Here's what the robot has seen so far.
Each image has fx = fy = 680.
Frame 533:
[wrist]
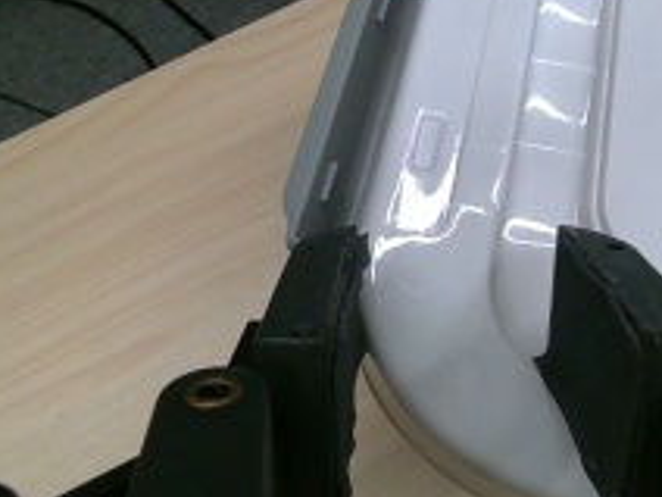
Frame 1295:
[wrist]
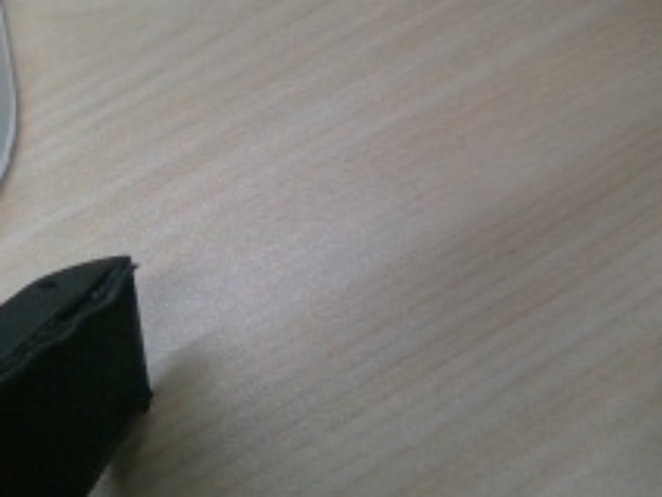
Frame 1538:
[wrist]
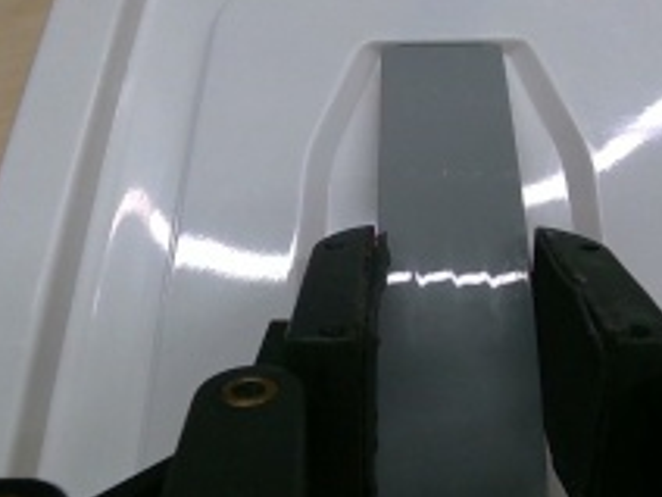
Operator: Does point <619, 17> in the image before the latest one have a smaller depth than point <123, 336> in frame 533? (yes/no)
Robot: Yes.
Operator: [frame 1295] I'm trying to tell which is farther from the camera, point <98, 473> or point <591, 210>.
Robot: Point <591, 210>.
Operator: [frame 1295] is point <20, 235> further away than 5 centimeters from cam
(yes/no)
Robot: Yes.
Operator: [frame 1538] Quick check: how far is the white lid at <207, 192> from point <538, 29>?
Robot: Roughly 11 centimeters.
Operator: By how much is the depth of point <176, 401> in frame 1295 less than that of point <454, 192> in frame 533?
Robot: 4 centimeters.
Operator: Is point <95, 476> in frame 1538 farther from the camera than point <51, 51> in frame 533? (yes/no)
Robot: No.
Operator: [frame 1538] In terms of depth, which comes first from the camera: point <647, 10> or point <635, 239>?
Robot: Point <635, 239>.
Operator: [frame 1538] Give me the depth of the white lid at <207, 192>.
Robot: Roughly 20 centimeters.
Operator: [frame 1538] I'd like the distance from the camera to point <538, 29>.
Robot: Roughly 21 centimeters.
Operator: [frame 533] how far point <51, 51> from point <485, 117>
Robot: Roughly 117 centimeters.
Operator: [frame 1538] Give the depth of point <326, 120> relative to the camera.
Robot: Roughly 20 centimeters.
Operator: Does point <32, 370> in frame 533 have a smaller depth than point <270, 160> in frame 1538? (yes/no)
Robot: No.
